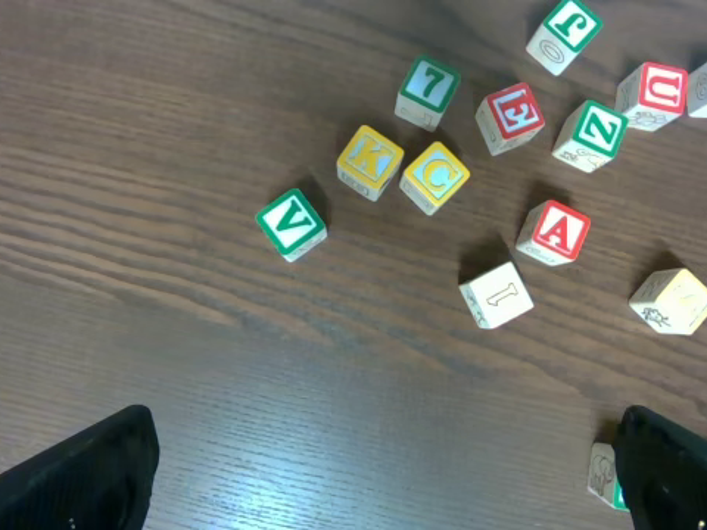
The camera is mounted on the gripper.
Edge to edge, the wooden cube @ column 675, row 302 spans 4.0 cm.
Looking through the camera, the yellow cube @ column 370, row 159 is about 28.1 cm away.
